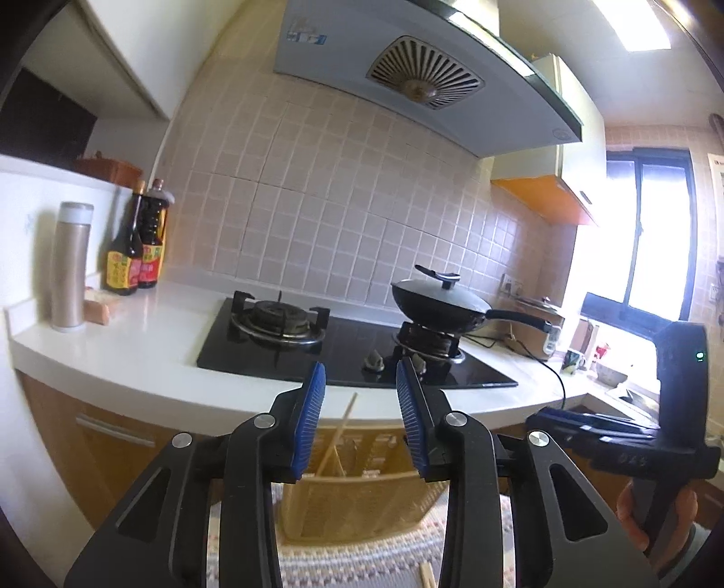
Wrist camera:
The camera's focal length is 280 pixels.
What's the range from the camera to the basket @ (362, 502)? 21.4 centimetres, roughly.
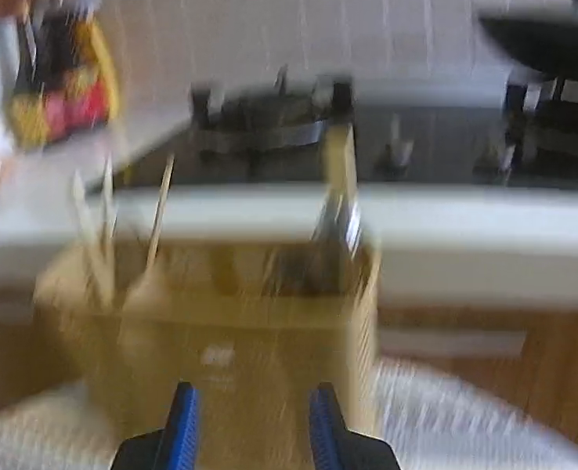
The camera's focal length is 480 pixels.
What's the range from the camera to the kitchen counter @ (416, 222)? 34.8 centimetres, roughly.
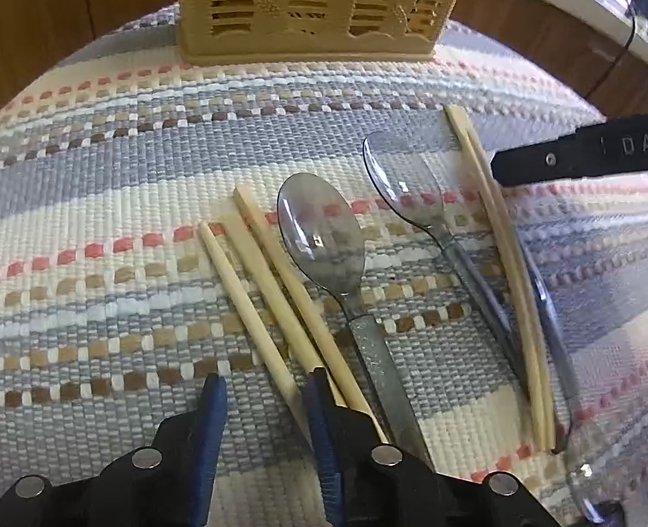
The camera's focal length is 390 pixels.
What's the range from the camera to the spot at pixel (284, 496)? 11.1 centimetres, roughly.
